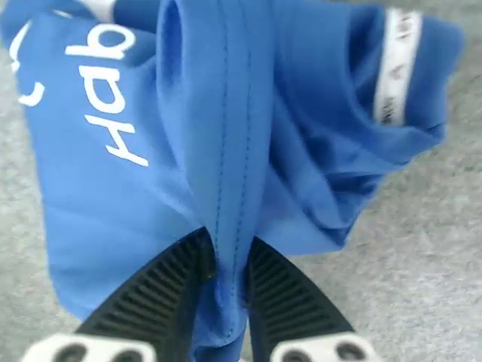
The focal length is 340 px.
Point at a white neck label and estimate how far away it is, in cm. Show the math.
Position in the image: (402, 23)
Endpoints: (381, 65), (412, 69)
Apparent size = sqrt((412 - 381)**2 + (69 - 65)**2) = 31 px
Actual size ~ 1.2 cm
Distance from the camera = focal length * actual size / apparent size = 340 * 1.2 / 31 = 13.2 cm
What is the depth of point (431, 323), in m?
0.239
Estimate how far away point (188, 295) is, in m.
0.099
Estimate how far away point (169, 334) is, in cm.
8.2
